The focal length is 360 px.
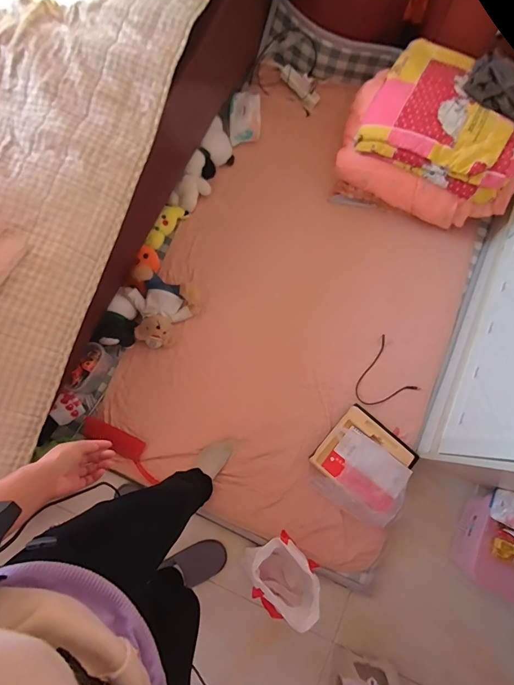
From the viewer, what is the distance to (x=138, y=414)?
4.397 ft

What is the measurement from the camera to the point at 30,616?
13.70 inches

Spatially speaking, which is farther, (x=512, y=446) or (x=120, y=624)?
(x=512, y=446)

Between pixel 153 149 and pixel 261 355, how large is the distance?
0.774 m

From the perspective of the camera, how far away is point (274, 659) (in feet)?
3.665

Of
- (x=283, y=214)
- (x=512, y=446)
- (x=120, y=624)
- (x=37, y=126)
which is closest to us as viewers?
(x=120, y=624)

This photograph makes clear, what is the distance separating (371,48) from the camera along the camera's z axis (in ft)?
4.981

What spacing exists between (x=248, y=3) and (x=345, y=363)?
4.614 ft

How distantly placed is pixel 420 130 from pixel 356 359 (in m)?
0.782

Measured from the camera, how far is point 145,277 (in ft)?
4.228

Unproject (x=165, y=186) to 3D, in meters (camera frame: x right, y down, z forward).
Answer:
(-0.321, -0.542, 1.293)

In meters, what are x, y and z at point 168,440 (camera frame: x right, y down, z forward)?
(-0.328, 0.368, 1.313)

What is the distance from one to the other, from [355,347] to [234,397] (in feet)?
1.642

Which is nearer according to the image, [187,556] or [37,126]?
[37,126]

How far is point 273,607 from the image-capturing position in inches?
41.56

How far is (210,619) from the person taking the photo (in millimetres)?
1148

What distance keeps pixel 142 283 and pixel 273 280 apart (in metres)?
0.537

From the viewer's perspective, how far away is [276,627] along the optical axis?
1164mm

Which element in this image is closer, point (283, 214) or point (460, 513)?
point (460, 513)

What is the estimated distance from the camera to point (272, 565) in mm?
1154

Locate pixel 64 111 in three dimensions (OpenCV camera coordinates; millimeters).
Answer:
(-545, -649, 1057)

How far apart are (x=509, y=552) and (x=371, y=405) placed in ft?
1.870

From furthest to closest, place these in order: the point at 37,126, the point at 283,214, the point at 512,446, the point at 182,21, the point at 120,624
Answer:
the point at 283,214, the point at 182,21, the point at 37,126, the point at 512,446, the point at 120,624
